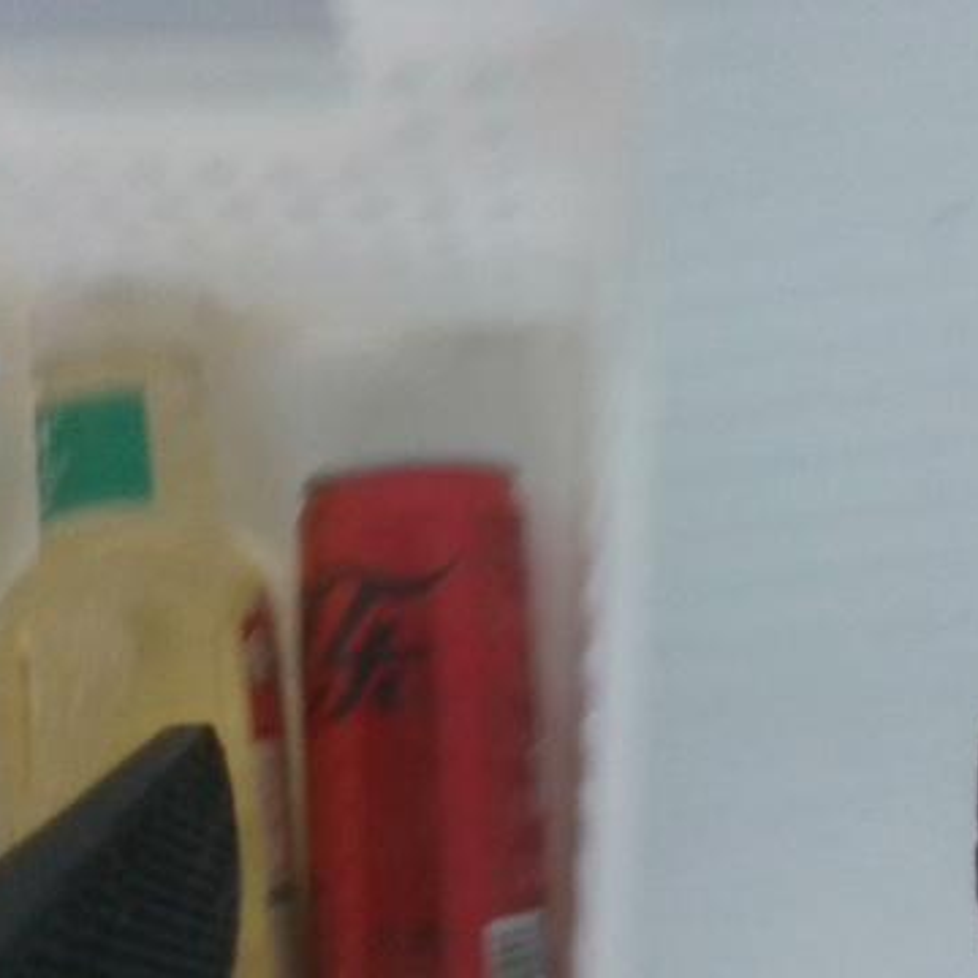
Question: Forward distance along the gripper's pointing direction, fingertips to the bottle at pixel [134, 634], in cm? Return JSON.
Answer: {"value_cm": 11.9}

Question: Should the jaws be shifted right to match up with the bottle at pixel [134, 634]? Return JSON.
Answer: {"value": false}

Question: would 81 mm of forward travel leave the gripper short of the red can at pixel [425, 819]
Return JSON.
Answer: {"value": true}

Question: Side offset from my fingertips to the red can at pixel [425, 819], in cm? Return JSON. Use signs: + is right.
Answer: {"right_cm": -3.4}

